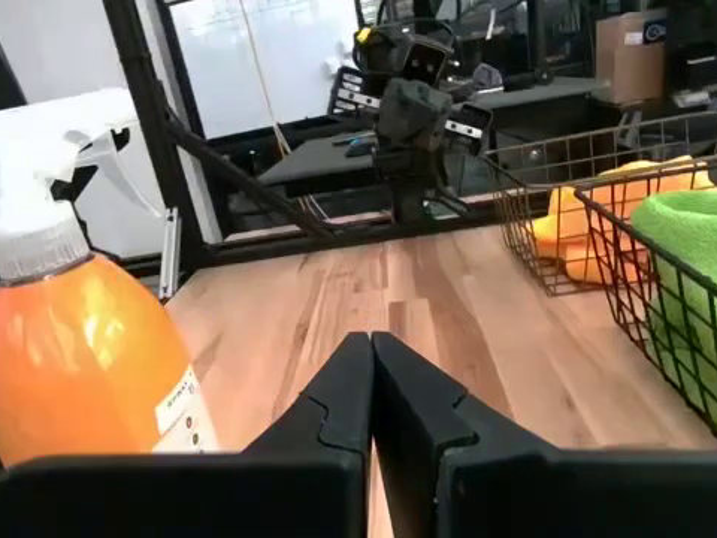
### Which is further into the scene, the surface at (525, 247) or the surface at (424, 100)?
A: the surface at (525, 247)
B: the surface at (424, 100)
A: the surface at (525, 247)

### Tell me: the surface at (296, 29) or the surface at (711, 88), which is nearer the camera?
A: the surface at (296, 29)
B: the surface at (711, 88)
B: the surface at (711, 88)

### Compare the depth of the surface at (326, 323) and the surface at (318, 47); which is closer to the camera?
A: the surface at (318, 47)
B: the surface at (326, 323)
B: the surface at (326, 323)

